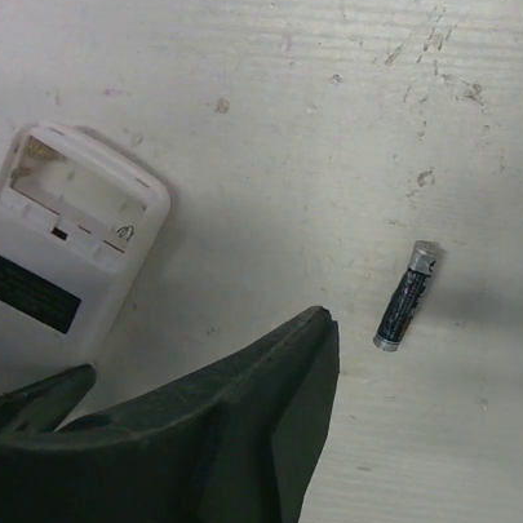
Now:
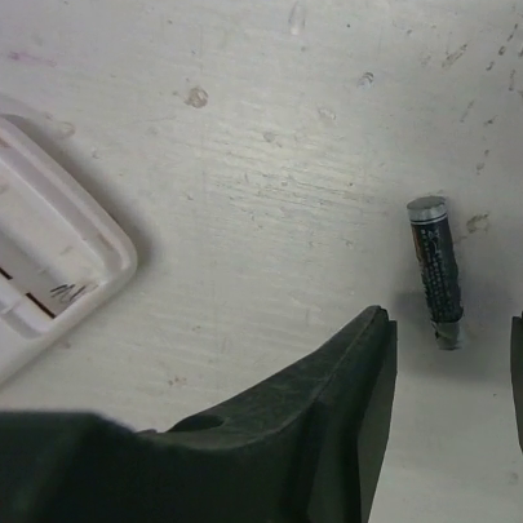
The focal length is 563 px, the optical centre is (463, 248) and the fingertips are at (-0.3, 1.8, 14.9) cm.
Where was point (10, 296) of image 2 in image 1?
[93, 246]
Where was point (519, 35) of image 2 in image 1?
[436, 35]
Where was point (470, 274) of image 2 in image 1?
[426, 220]
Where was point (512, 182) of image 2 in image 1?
[446, 143]
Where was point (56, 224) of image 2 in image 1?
[110, 179]
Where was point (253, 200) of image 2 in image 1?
[263, 177]
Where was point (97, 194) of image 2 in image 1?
[153, 180]
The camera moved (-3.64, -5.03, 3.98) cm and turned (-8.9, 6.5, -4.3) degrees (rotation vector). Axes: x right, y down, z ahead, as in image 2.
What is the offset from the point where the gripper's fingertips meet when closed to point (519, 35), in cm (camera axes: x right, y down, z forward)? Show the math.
In image 1: (436, 35)
Lens distortion: small
With the camera's turn undone = (436, 35) rotated by (8.9, -6.5, 4.3) degrees = (388, -79)
Disparity in x = 388 − 519 = -131 px
Pixels from centre = 388 − 463 = -75 px
Depth = (focal length × move right − pixels from centre × move ahead) / disparity = (563 × (-3.64) − (-75) × 3.98) / (-131) = (-2049.32 − (-298.5)) / (-131) = -1750.82 / (-131) = 13.4 cm
Right of the camera = (x − centre x) × depth / focal length = (519 − 463) × 13.4 / 563 = 1.3 cm
Down from the camera = (y − centre y) × depth / focal length = (35 − 248) × 13.4 / 563 = -5.1 cm
From the fingertips = (right, down, depth) − fingertips = (1.3, -5.1, 13.4) − (-0.3, 1.8, 14.9) = (1.6, -6.9, -1.5) cm
Would closing now pinch that exact spot? no
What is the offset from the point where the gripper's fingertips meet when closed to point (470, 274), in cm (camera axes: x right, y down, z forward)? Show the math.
In image 1: (426, 220)
Lens distortion: small
With the camera's turn undone = (426, 220) rotated by (8.9, -6.5, 4.3) degrees = (365, 125)
Disparity in y = 125 − 274 = -149 px
Pixels from centre = 125 − 248 = -123 px
Depth = (focal length × move down − pixels from centre × move ahead) / disparity = (563 × (-5.03) − (-123) × 3.98) / (-149) = (-2831.89 − (-489.54)) / (-149) = -2342.35 / (-149) = 15.7 cm
Right of the camera = (x − centre x) × depth / focal length = (470 − 463) × 15.7 / 563 = 0.2 cm
Down from the camera = (y − centre y) × depth / focal length = (274 − 248) × 15.7 / 563 = 0.7 cm
From the fingertips = (right, down, depth) − fingertips = (0.2, 0.7, 15.7) − (-0.3, 1.8, 14.9) = (0.5, -1.1, 0.8) cm
Would closing now pinch that exact spot? maybe
